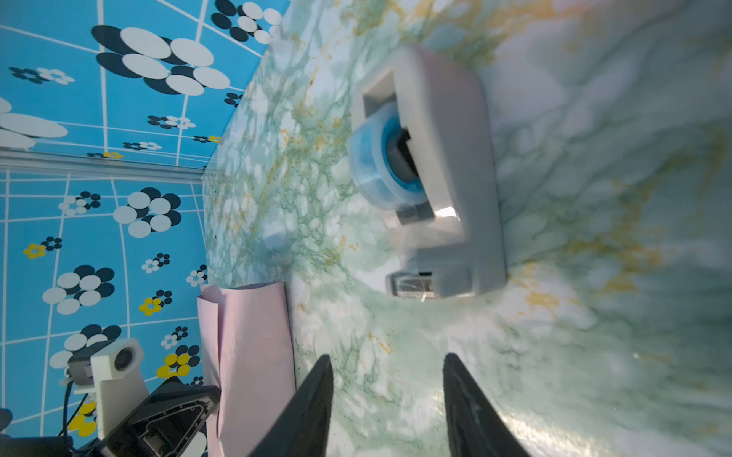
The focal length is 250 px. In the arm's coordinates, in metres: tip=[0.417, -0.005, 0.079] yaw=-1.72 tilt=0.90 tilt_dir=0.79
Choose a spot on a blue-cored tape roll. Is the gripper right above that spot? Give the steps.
Blue-cored tape roll: at (372, 166)
Where the gripper would land: (472, 319)
Error right in the image ≈ -0.013 m
Error up in the image ≈ 0.073 m
Image right, in the arm's axes = (cos(yaw), sin(yaw)) = (cos(-1.72), sin(-1.72)) = (-0.149, -0.989)
Image up, in the arm's axes = (-sin(yaw), cos(yaw)) = (0.989, -0.149)
Move = error right × image right + error up × image up = -0.013 × (-0.149, -0.989) + 0.073 × (0.989, -0.149) = (0.074, 0.002) m
Goal = tip + move = (0.417, -0.005) + (0.074, 0.002) = (0.491, -0.003) m
Distance to move = √(0.074² + 0.002²) = 0.074 m
Lined up (within 0.02 m)? 0.074 ≥ 0.02, so no
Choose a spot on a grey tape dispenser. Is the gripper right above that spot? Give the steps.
Grey tape dispenser: at (448, 158)
Where the gripper would land: (472, 319)
Error right in the image ≈ 0.010 m (measured parallel to the ground, though from here the point appears left of the landing spot)
Error up in the image ≈ 0.076 m
Image right, in the arm's axes = (cos(yaw), sin(yaw)) = (cos(-1.72), sin(-1.72)) = (-0.149, -0.989)
Image up, in the arm's axes = (-sin(yaw), cos(yaw)) = (0.989, -0.149)
Move = error right × image right + error up × image up = 0.010 × (-0.149, -0.989) + 0.076 × (0.989, -0.149) = (0.074, -0.021) m
Goal = tip + move = (0.417, -0.005) + (0.074, -0.021) = (0.491, -0.026) m
Distance to move = √(0.074² + (-0.021)²) = 0.077 m
Lined up (within 0.02 m)? 0.077 ≥ 0.02, so no
